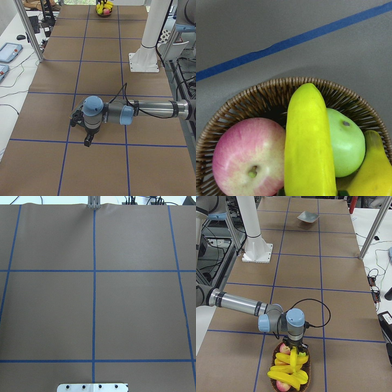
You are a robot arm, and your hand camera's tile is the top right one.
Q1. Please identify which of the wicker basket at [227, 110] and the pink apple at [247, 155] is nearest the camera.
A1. The pink apple

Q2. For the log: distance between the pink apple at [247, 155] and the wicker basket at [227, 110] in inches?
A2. Approx. 2.2in

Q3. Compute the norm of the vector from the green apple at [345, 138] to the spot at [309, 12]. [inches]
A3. Approx. 5.9in

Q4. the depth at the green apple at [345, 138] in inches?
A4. Approx. 7.1in

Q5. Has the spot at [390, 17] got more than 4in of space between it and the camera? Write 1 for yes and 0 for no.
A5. 1

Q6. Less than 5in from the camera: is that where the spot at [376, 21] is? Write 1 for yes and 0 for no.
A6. 0

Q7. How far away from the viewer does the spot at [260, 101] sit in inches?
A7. Approx. 8.4in

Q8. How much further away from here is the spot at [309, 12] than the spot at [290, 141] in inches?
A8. Approx. 2.6in

